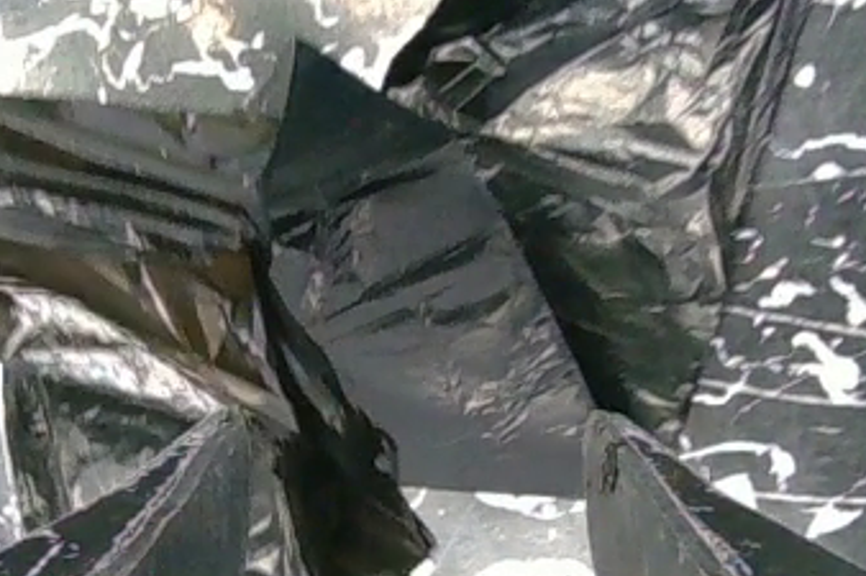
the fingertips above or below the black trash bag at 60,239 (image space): Below.
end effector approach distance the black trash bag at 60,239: 0.029 meters.
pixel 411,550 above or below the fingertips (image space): Below.
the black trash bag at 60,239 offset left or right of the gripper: 0.057 meters left.
